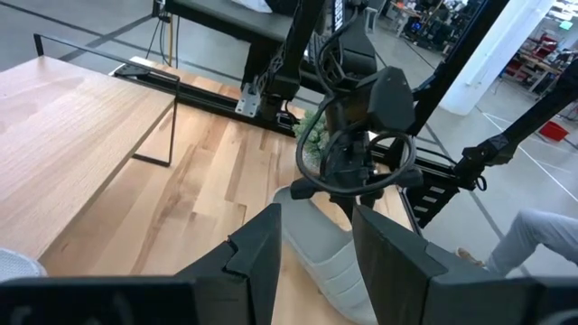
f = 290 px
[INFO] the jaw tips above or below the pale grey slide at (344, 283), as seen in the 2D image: above
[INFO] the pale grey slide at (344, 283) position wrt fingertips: 6.1 cm right, 23.1 cm down, 22.0 cm forward
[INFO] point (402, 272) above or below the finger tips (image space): below
